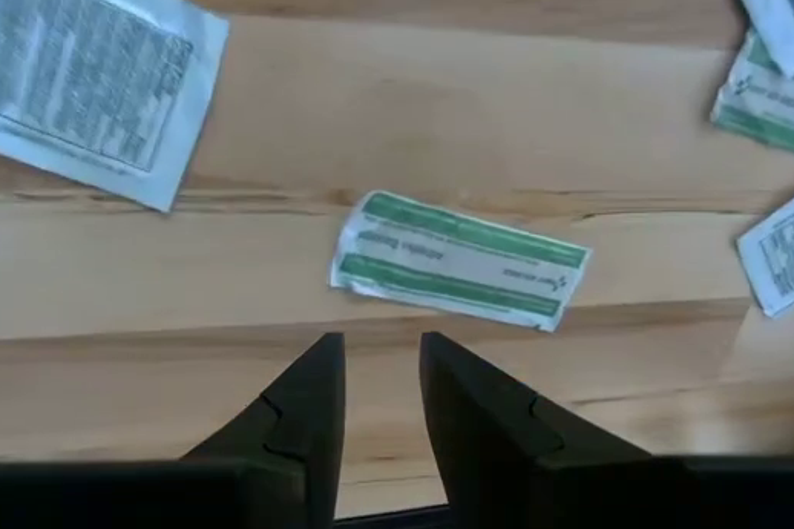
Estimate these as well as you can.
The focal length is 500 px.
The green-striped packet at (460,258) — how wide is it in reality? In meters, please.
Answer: about 0.03 m
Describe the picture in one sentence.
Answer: A dark two-fingered gripper is above a wooden surface with several small flat packets on it, including a white one with green stripes near the middle.
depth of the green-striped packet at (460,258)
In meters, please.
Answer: about 0.16 m
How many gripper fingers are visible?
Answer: Two
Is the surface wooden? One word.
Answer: Yes
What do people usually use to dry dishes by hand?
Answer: A dish towel
